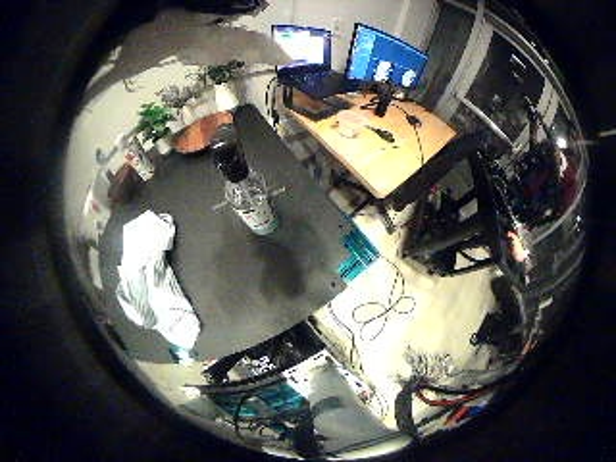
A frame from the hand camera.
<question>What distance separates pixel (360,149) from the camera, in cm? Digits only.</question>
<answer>52.4</answer>
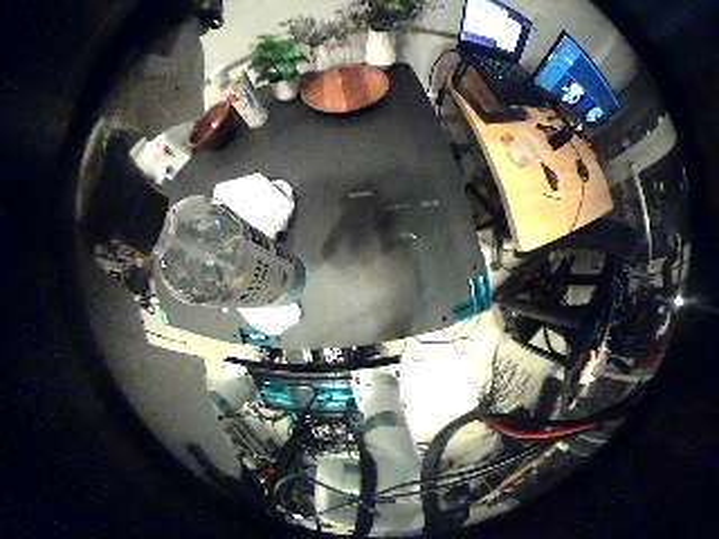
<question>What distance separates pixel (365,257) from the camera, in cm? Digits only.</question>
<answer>34.2</answer>
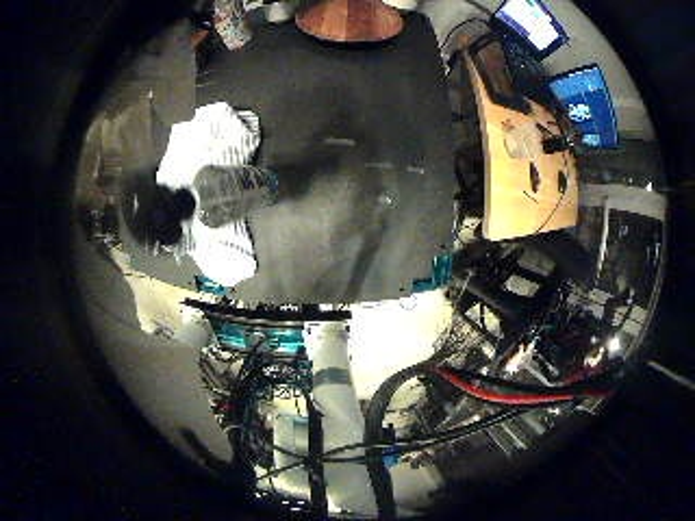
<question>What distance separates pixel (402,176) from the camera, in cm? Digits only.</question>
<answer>31.2</answer>
